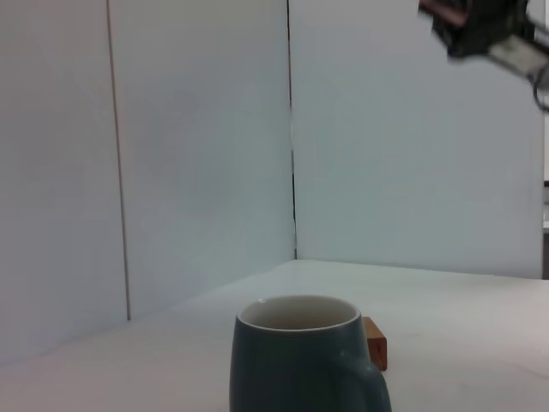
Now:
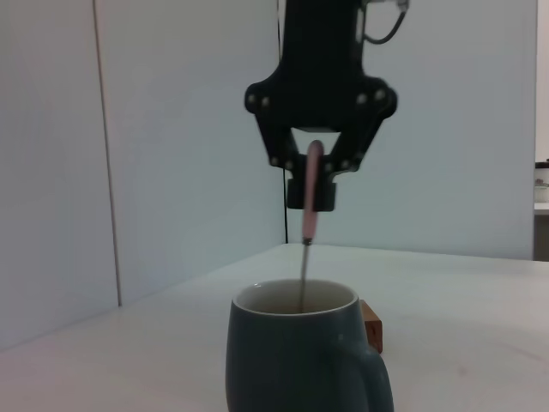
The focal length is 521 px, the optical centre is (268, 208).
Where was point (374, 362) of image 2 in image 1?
[374, 379]
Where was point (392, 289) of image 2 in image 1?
[398, 307]
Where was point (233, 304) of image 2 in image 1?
[238, 319]
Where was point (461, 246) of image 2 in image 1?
[468, 264]
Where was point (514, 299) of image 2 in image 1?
[520, 317]
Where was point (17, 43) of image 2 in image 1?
[33, 63]
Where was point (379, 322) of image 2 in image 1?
[384, 339]
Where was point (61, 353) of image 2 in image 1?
[69, 366]
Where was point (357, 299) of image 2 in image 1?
[359, 316]
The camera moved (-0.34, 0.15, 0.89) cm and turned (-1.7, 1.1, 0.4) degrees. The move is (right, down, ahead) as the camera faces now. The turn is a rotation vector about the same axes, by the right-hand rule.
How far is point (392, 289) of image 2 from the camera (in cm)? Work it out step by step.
In image 1: (398, 307)
Lens distortion: small
With the camera's turn undone = (398, 307) rotated by (1.7, -1.1, -0.4) degrees = (387, 290)
Disparity in x = 387 - 392 = -5 px, too small to triangulate
Depth by eye ≈ 68.0 cm
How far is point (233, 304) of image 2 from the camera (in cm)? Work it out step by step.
In image 1: (238, 319)
Lens distortion: small
With the camera's turn undone = (238, 319) rotated by (1.7, -1.1, -0.4) degrees = (229, 303)
Disparity in x = 229 - 233 = -4 px, too small to triangulate
Depth by eye ≈ 33.2 cm
